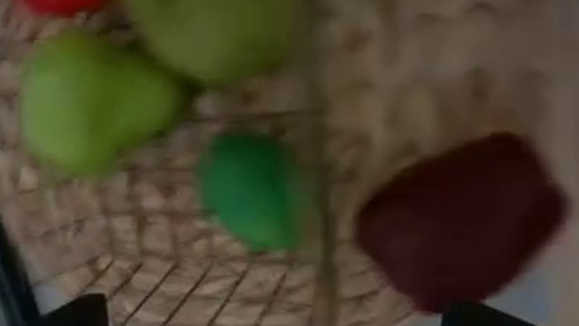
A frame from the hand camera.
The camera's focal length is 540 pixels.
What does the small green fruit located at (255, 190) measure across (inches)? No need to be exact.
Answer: Probably around 2 inches.
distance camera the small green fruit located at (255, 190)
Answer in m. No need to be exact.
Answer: 0.26 meters.
